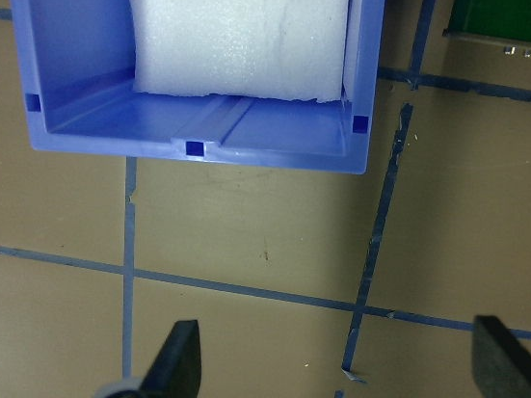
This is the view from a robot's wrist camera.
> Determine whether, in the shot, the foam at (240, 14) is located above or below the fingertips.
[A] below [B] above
[B]
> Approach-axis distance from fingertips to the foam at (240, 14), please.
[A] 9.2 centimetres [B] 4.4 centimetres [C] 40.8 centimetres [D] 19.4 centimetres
[D]
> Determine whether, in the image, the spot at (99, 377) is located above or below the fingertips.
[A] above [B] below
[B]
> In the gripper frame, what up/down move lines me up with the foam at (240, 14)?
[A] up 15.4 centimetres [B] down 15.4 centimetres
[A]
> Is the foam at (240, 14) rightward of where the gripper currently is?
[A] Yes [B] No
[B]
